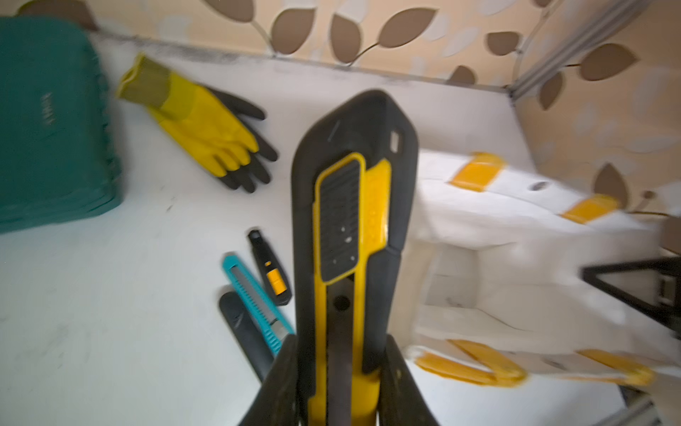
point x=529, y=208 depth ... 0.27 m.
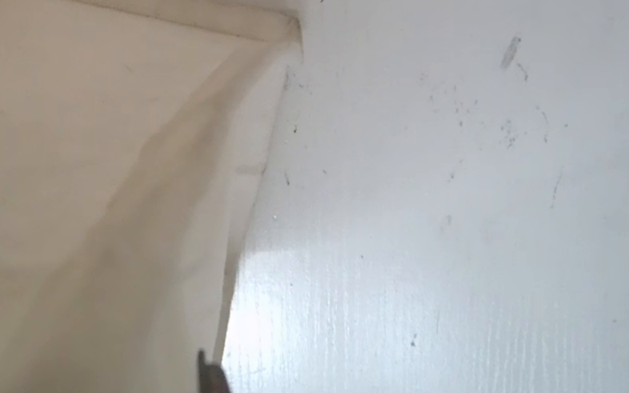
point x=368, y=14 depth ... 0.25 m.
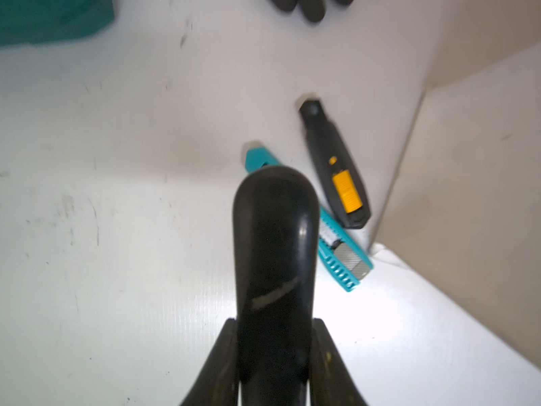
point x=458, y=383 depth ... 0.22 m.
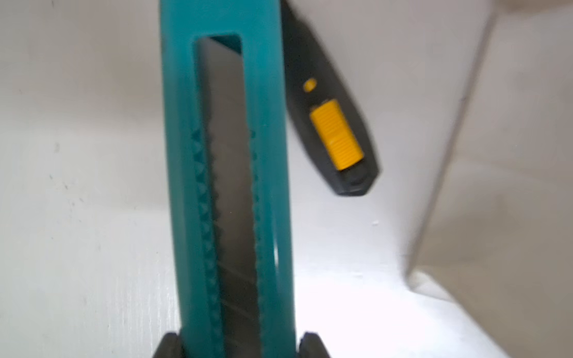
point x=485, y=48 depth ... 0.19 m.
